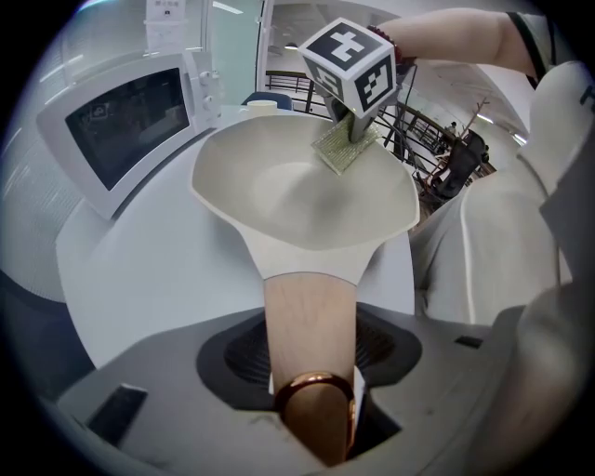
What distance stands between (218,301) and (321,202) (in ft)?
0.710

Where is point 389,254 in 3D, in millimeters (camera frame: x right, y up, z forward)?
(136, -34, 211)

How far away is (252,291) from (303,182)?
21.2 centimetres

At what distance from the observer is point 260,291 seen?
0.506 ft

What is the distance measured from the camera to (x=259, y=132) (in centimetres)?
23.0

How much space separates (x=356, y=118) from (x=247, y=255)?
0.263 m

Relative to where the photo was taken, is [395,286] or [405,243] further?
[405,243]

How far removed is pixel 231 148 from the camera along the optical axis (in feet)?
0.686

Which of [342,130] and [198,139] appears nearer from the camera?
[342,130]

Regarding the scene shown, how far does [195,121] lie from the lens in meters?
0.265

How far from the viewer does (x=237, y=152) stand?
0.720ft

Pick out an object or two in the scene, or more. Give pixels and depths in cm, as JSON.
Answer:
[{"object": "scrubber", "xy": [342, 148], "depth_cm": 25.1}]

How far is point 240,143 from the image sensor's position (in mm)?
217

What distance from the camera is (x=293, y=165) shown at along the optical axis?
0.944 ft

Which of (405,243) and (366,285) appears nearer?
(366,285)

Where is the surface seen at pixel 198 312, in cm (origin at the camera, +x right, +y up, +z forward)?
(-12.6, -9.3, 12.7)

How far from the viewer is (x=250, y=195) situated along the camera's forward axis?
187 mm

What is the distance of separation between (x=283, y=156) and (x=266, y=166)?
0.045 metres
